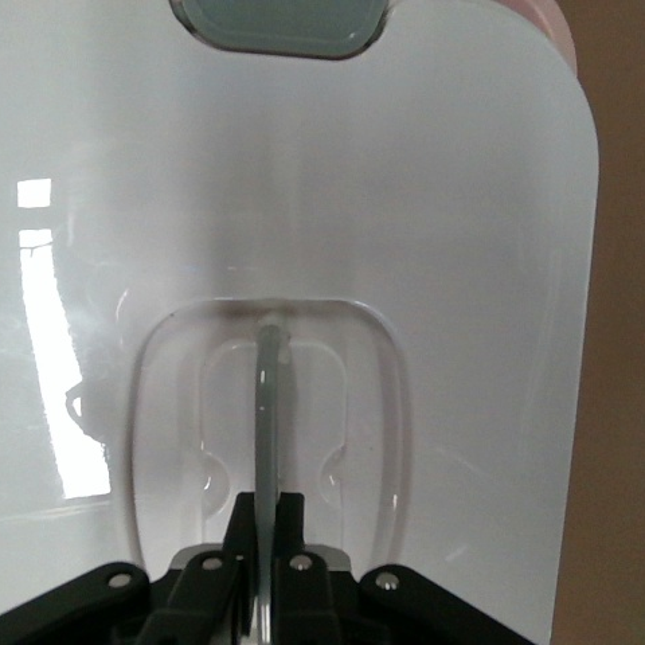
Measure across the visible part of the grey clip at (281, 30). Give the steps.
Actual size ≈ 7.2 cm
Opposite edges: (188, 30), (380, 30)
Size in the image = 380 − 188 = 192 px
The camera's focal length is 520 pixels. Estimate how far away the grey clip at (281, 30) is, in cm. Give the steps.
Depth = focal length × actual size / size in the image = 520 × 7.2 / 192 = 19.5 cm
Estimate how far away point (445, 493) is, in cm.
23.9
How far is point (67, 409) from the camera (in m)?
0.205
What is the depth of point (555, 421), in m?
0.244
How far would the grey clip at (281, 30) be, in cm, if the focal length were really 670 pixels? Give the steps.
Depth = focal length × actual size / size in the image = 670 × 7.2 / 192 = 25.1 cm
